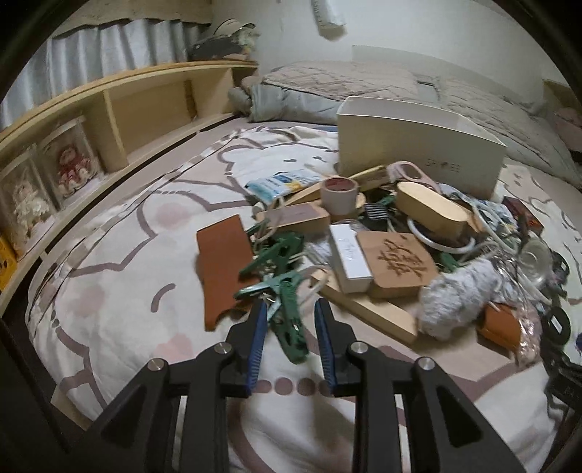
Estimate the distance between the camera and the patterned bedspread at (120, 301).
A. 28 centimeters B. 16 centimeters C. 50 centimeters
B
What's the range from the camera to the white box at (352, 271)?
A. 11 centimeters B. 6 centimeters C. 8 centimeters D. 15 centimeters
D
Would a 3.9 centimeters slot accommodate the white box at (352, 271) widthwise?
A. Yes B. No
A
